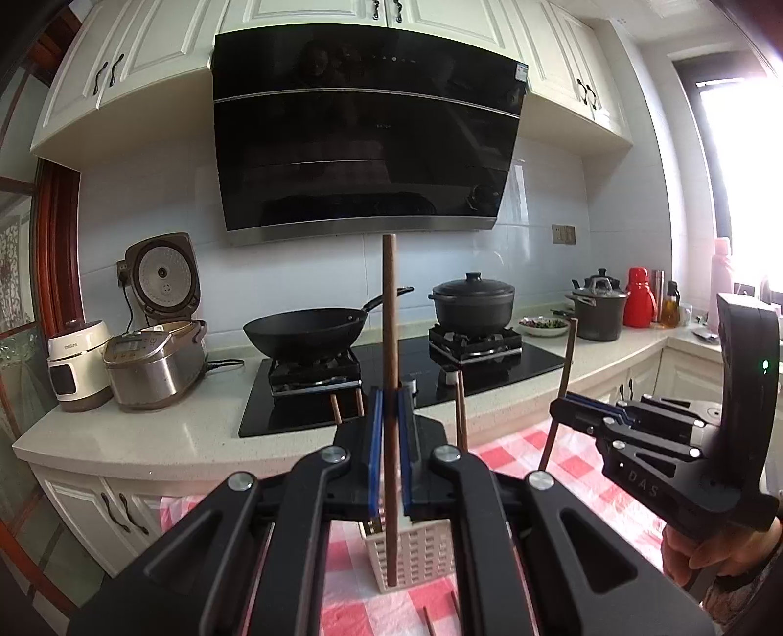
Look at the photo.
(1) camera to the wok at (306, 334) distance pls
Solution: ~58.5 centimetres
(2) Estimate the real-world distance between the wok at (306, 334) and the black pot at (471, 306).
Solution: ~40.6 centimetres
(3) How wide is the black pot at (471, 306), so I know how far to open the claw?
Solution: ~22.5 centimetres
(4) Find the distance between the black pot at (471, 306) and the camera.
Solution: ~73.9 centimetres
